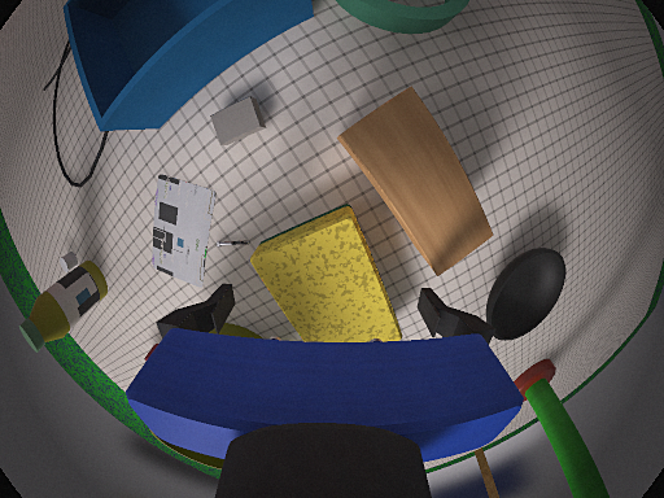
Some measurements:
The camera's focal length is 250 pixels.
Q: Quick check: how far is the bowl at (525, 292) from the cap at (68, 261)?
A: roughly 20 in
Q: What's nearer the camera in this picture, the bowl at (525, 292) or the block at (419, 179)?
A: the block
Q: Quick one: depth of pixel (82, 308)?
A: roughly 6 in
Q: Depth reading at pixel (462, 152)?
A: roughly 6 in
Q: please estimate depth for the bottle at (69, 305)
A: roughly 5 in
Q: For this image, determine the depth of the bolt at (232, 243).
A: roughly 7 in
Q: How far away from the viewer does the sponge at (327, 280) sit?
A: roughly 6 in
